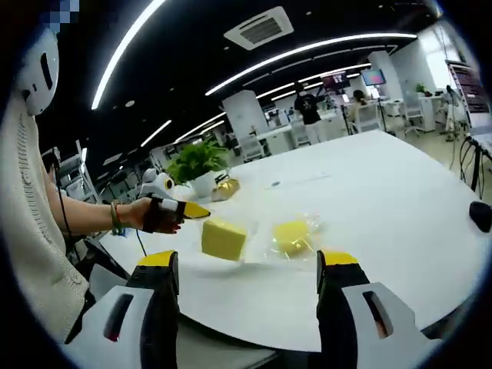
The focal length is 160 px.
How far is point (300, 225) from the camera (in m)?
0.328
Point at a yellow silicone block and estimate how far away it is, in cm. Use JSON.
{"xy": [223, 238], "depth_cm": 28.8}
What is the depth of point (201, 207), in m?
0.313
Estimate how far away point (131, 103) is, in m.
2.645
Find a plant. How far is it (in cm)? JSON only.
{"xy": [202, 157], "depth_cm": 88.5}
